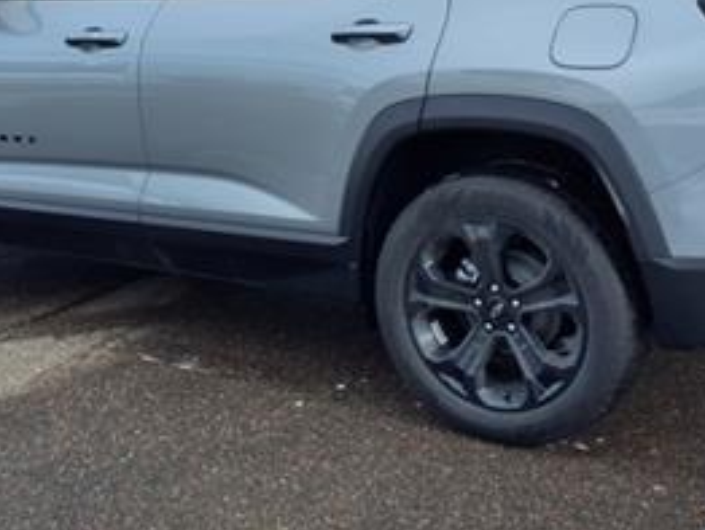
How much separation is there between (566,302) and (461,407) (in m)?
0.47

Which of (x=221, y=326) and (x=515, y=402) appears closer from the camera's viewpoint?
(x=515, y=402)

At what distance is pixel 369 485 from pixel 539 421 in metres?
0.50

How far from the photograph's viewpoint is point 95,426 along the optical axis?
14.3 ft

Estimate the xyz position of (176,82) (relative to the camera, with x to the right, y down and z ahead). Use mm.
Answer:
(-542, -562, 4332)

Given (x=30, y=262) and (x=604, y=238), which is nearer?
(x=604, y=238)

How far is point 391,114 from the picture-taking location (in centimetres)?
390

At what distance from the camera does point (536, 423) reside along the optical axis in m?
3.97

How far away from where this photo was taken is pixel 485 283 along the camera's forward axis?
397 cm

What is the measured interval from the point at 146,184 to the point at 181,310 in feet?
3.19

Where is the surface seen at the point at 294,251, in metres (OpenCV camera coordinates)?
(-0.17, -0.04, 4.24)

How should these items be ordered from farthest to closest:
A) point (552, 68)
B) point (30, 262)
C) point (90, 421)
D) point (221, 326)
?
1. point (30, 262)
2. point (221, 326)
3. point (90, 421)
4. point (552, 68)

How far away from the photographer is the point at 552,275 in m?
3.86

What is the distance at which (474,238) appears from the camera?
12.9ft

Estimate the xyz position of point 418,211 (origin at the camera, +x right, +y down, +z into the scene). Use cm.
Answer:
(18, -15, 398)

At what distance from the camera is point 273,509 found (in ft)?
12.4

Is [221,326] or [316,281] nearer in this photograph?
[316,281]

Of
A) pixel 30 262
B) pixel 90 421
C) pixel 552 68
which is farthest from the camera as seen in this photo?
pixel 30 262

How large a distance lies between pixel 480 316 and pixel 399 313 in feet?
0.79

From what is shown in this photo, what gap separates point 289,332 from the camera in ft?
16.8

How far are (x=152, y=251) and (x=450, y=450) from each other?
1201mm

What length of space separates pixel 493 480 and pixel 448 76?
3.56 feet

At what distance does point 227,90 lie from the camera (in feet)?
13.8
